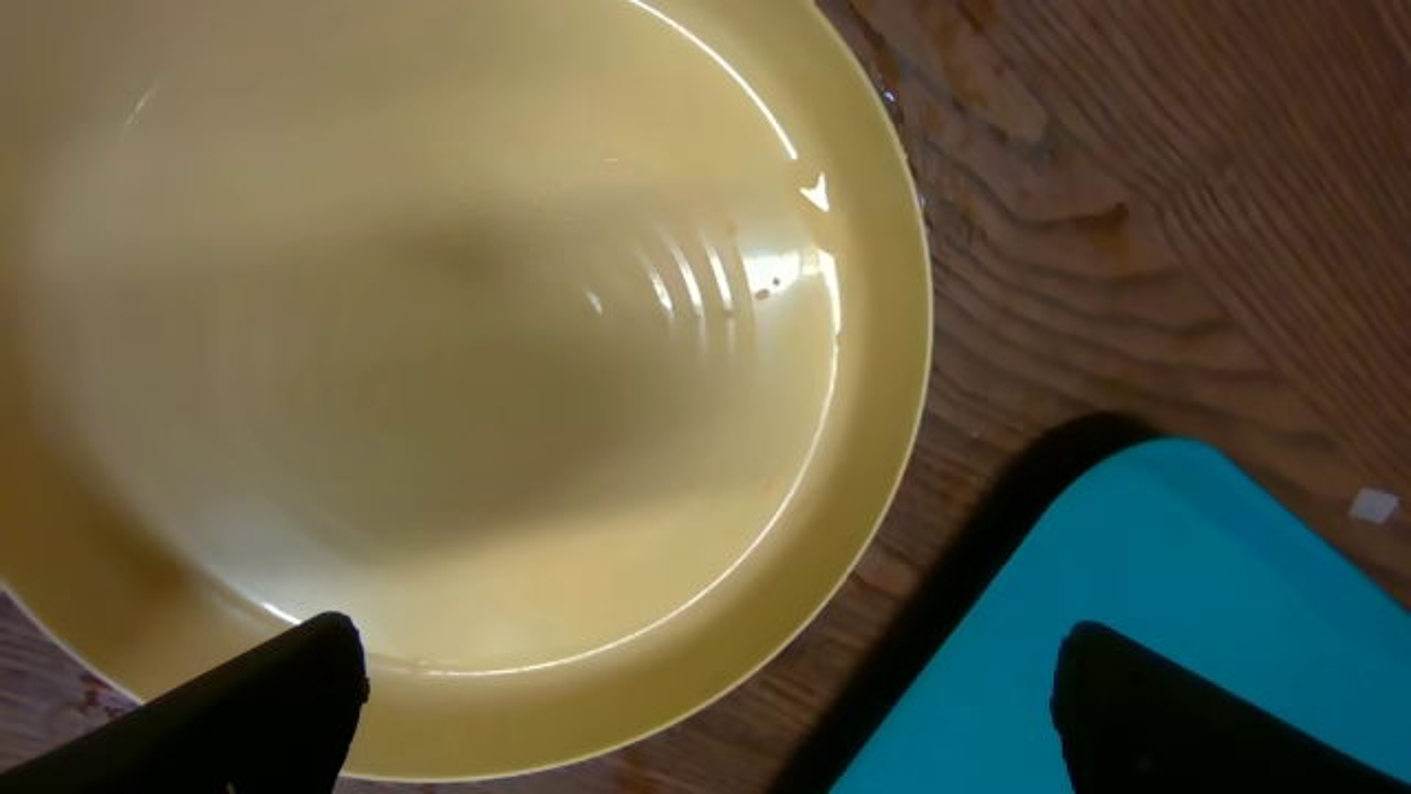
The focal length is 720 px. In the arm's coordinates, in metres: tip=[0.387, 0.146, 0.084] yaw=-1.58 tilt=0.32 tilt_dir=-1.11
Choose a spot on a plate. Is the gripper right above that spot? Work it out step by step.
Plate: pixel (468, 274)
Where the gripper would land: (600, 428)
Gap right in the picture ~ -0.027 m
Gap up in the picture ~ 0.039 m
Picture right, in the arm's axes = (cos(yaw), sin(yaw)) = (cos(-1.58), sin(-1.58)) = (-0.009, -1.000)
Picture up, in the arm's axes = (-sin(yaw), cos(yaw)) = (1.000, -0.009)
Move = gap right * picture right + gap up * picture up = -0.027 * (-0.009, -1.000) + 0.039 * (1.000, -0.009) = (0.039, 0.027) m
New position = tip + move = (0.387, 0.146) + (0.039, 0.027) = (0.426, 0.173) m
Distance to move = sqrt(0.039**2 + 0.027**2) = 0.047 m
Lined up (within 0.02 m)? 0.047 >= 0.02, so no
